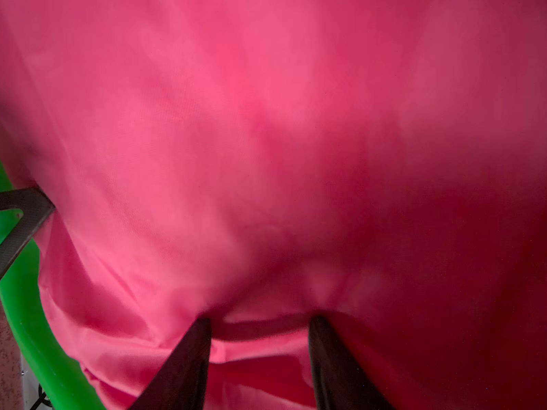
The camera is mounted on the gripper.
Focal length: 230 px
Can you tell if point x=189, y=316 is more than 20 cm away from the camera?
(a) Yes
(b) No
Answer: b
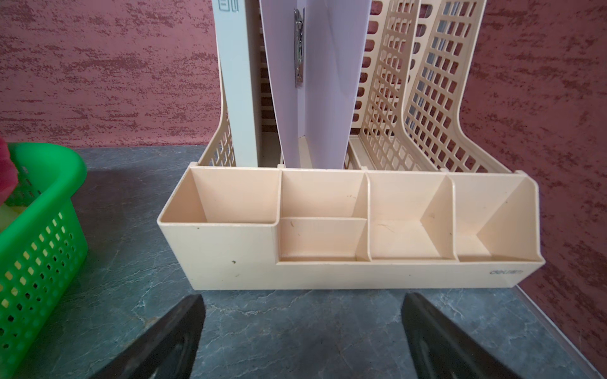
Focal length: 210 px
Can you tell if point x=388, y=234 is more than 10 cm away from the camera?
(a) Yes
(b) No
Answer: a
